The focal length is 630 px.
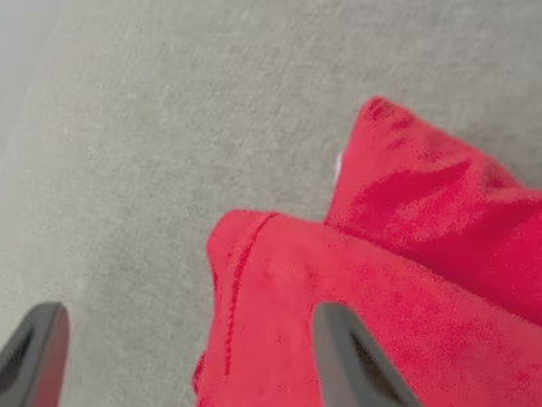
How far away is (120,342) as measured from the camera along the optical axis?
0.286 metres

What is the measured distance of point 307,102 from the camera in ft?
0.832

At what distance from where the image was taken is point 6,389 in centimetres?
8.1

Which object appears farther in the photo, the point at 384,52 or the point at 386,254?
the point at 384,52

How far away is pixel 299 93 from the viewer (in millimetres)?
259

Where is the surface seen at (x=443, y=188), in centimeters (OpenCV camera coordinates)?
(4.6, -0.3, 17.6)

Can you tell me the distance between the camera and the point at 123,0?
436 millimetres

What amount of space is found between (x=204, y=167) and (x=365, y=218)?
0.385 feet

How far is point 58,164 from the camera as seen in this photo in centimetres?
41.0

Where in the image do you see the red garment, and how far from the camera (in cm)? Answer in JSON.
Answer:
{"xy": [514, 382], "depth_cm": 14.4}

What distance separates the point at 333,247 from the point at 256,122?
107mm

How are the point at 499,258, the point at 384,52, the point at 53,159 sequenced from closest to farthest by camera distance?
the point at 499,258 < the point at 384,52 < the point at 53,159

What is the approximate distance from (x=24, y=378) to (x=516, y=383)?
0.359ft

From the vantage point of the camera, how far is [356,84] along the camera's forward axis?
0.783 feet

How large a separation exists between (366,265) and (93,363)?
0.182 meters

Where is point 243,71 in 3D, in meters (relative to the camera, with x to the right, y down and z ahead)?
(-0.013, -0.059, 0.293)

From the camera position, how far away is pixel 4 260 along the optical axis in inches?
16.96
